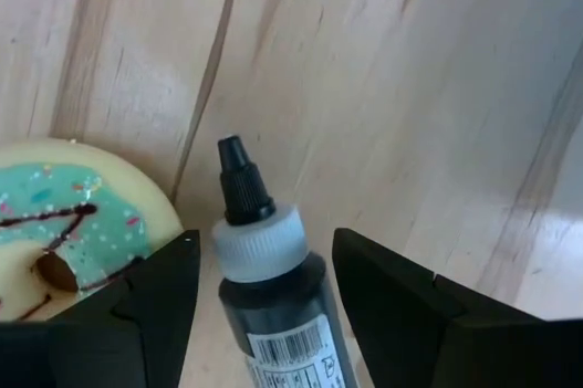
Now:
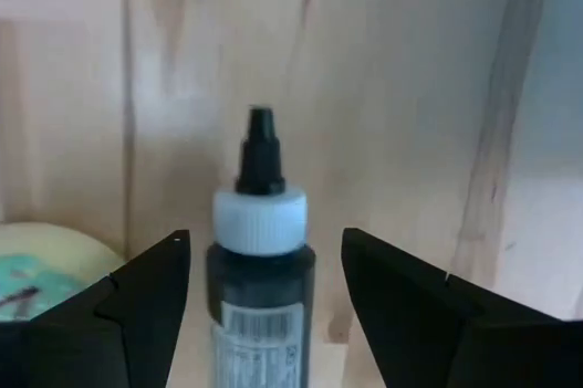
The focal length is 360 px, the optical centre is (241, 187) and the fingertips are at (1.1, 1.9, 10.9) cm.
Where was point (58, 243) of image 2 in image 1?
[117, 168]
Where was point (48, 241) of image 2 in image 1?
[108, 163]
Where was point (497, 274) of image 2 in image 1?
[519, 295]
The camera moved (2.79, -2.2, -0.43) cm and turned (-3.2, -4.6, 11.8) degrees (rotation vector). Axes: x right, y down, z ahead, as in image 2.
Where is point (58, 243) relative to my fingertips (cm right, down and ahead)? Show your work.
In image 1: (117, 168)
Lens distortion: small
Corrected for the turn = (117, 168) rotated by (3.2, 4.6, -11.8) degrees = (145, 171)
Shift in x = 145 - 58 = 87 px
Pixels from centre = 145 - 241 = -96 px
Depth = (focal length × move right - pixels from centre × move ahead) / shift = (360 × 2.79 - (-96) × (-0.43)) / 87 = (1004.4 - 41.28) / 87 = 963.12 / 87 = 11.1 cm
Right of the camera = (x - centre x) × depth / focal length = (58 - 241) × 11.1 / 360 = -5.6 cm
Down from the camera = (y - centre y) × depth / focal length = (243 - 187) × 11.1 / 360 = 1.7 cm
Offset = (right, down, depth) - fingertips = (-5.6, 1.7, 11.1) - (1.1, 1.9, 10.9) = (-6.7, -0.2, 0.2) cm
If I closed now, would that point be between the fingertips? no
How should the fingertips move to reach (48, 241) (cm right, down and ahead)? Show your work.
In image 1: (108, 163)
Lens distortion: small
Corrected for the turn = (108, 163) rotated by (3.2, 4.6, -11.8) degrees = (135, 168)
Shift in x = 135 - 48 = 87 px
Pixels from centre = 135 - 241 = -106 px
Depth = (focal length × move right - pixels from centre × move ahead) / shift = (360 × 2.79 - (-106) × (-0.43)) / 87 = (1004.4 - 45.58) / 87 = 958.82 / 87 = 11.0 cm
Right of the camera = (x - centre x) × depth / focal length = (48 - 241) × 11.0 / 360 = -5.9 cm
Down from the camera = (y - centre y) × depth / focal length = (241 - 187) × 11.0 / 360 = 1.6 cm
Offset = (right, down, depth) - fingertips = (-5.9, 1.6, 11.0) - (1.1, 1.9, 10.9) = (-7.0, -0.3, 0.1) cm
If I closed now, would that point be between the fingertips? no
